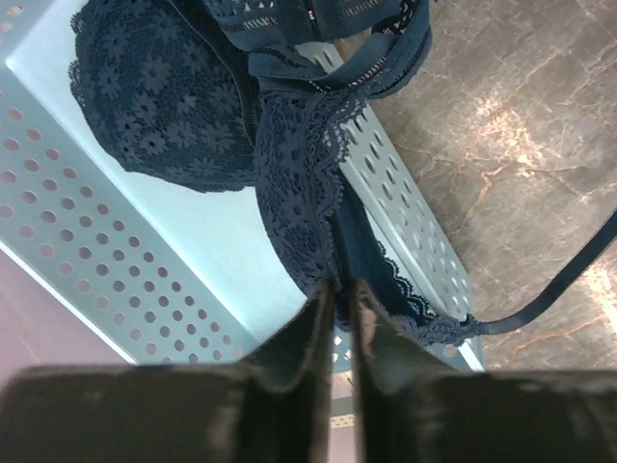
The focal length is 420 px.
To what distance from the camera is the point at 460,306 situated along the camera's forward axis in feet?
0.68

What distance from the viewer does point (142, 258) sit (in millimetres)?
308

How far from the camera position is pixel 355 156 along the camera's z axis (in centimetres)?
15.9

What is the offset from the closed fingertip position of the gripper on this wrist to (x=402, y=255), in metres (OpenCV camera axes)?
(0.026, -0.009, 0.018)

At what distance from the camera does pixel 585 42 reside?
173mm

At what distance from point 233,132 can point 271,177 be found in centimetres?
8.8

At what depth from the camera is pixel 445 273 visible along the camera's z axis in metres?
0.21

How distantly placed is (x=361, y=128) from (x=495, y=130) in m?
0.08

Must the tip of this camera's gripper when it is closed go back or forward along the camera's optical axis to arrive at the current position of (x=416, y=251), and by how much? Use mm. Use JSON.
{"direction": "forward", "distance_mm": 28}

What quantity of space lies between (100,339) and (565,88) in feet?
1.03

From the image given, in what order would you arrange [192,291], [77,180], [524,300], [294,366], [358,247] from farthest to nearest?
[192,291], [77,180], [524,300], [358,247], [294,366]

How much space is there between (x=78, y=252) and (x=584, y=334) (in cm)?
33.3

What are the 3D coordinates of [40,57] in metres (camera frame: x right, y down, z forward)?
(-0.162, -0.106, 0.268)

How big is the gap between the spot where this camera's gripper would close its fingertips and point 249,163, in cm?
11.2

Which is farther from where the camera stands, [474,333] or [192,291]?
[192,291]

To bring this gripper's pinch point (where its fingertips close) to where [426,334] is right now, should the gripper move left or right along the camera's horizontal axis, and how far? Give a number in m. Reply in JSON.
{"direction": "right", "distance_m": 0.038}

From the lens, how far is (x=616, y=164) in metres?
0.20

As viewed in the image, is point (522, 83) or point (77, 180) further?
point (77, 180)

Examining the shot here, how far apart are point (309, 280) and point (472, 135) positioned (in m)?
0.13

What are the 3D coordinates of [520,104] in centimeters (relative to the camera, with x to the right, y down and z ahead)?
(10.4, -6.2, 19.6)

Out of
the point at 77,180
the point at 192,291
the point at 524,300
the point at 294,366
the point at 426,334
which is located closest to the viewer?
the point at 294,366

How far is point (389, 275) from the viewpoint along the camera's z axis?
0.16 metres

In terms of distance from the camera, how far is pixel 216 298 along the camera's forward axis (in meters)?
0.35

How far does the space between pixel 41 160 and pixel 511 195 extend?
28.4 cm

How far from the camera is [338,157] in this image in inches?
5.43

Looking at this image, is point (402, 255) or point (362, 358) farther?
point (402, 255)

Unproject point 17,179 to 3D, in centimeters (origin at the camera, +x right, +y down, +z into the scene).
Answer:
(-17.1, -3.0, 26.1)
